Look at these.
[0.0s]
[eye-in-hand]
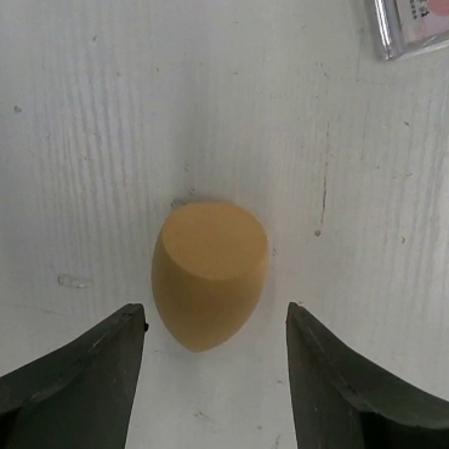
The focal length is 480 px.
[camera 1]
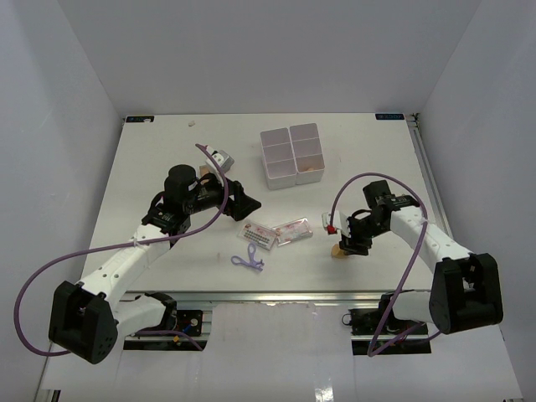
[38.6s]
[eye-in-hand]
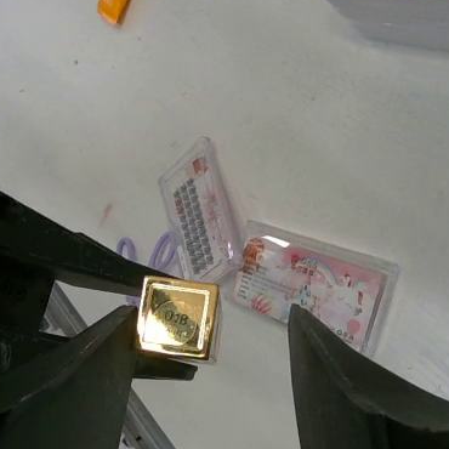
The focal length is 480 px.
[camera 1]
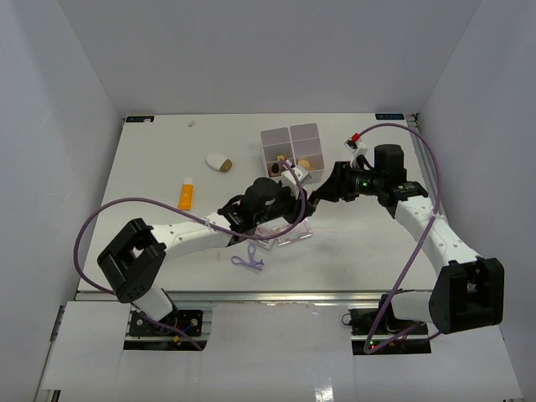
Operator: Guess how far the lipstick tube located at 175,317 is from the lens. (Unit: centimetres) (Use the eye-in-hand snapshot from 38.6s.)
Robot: Roughly 13.9 cm.
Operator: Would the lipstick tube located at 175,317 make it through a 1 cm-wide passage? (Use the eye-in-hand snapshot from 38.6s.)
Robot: No.
